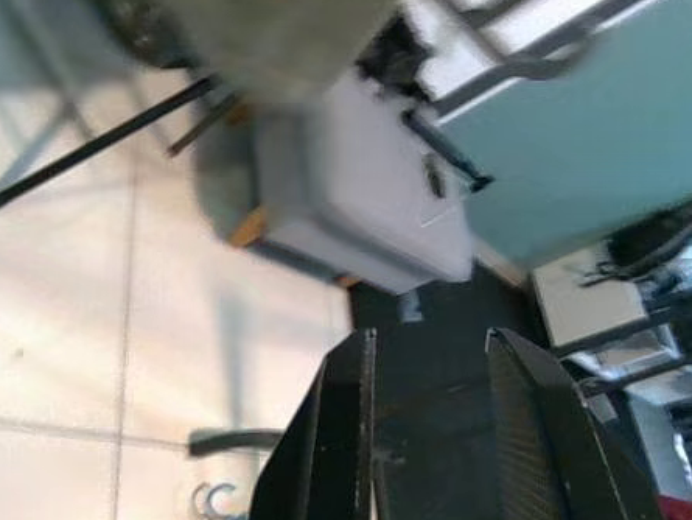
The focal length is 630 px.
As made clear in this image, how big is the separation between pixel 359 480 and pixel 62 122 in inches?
41.03

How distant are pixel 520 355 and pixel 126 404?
0.861m

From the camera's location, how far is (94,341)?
879 mm

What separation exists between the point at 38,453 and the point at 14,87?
21.02 inches

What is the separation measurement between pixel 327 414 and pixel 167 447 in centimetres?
87.4

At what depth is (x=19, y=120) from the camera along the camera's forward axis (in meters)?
0.935

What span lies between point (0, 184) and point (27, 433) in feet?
1.122

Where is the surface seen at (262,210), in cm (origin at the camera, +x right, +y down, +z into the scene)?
(-14.0, -8.3, 107.0)

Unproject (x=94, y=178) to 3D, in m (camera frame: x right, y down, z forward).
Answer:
(-0.393, -0.128, 1.001)

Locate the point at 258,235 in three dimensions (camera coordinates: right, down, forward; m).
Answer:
(-0.150, -0.043, 1.105)

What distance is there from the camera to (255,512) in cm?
7.2

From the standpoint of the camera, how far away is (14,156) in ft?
2.970

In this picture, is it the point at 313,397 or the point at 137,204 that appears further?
the point at 137,204

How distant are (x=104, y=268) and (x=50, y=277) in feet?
0.286

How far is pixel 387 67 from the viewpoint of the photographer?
1159 mm

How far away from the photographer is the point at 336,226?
101.4cm

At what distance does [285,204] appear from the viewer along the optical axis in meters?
1.026

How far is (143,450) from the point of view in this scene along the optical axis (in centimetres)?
85.9

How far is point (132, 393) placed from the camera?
2.912ft
